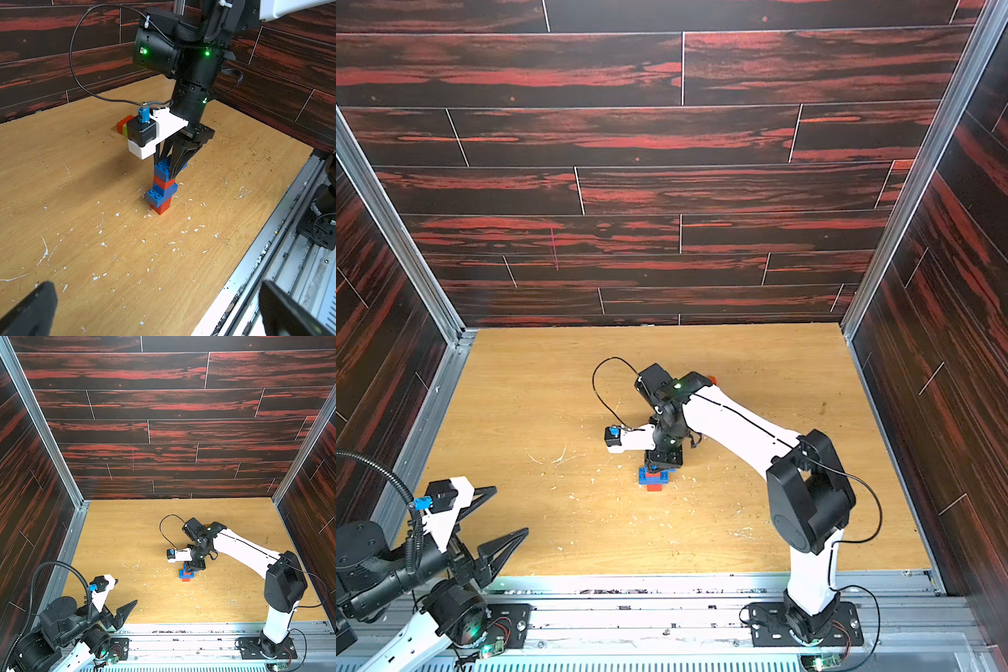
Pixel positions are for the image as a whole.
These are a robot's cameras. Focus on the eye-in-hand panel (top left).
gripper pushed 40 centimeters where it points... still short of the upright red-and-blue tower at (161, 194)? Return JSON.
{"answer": false}
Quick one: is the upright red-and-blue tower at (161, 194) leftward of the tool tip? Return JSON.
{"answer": false}
